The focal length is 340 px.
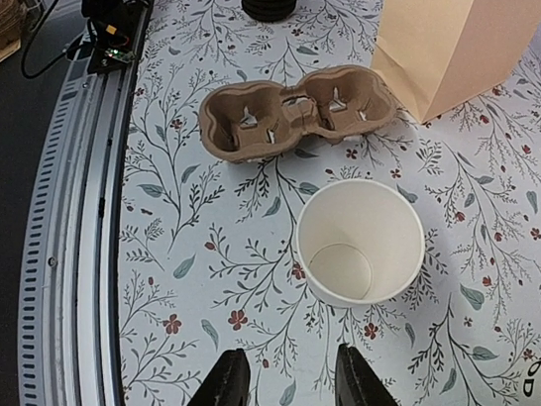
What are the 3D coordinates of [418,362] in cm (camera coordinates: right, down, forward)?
(13.6, 15.0, 26.9)

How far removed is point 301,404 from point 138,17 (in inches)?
24.62

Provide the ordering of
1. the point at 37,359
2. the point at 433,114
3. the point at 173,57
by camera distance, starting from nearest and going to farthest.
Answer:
the point at 37,359
the point at 433,114
the point at 173,57

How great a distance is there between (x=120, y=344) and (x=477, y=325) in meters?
0.35

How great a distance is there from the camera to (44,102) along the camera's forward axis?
442mm

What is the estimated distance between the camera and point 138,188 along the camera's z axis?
0.36 meters

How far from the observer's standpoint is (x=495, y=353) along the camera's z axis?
0.864 ft

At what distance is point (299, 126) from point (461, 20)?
7.81 inches

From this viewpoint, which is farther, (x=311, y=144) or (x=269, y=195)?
(x=311, y=144)

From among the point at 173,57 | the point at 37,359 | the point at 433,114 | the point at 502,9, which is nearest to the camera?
the point at 502,9

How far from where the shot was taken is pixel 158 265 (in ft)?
1.06

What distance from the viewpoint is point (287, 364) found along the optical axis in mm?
279

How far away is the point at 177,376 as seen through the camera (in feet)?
0.91

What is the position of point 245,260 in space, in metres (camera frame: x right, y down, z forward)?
(-0.024, 0.056, 0.323)

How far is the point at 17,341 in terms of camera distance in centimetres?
28.6

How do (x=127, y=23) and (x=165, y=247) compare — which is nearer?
(x=165, y=247)

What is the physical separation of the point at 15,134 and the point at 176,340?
40.9 cm

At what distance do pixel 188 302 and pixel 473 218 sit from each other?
12.29 inches

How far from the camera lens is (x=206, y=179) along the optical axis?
0.36 m

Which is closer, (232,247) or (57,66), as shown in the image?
(232,247)

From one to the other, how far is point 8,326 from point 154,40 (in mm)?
466

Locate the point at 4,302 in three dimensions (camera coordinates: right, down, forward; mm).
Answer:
(-318, 121, 306)

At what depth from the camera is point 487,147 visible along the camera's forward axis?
0.37 m
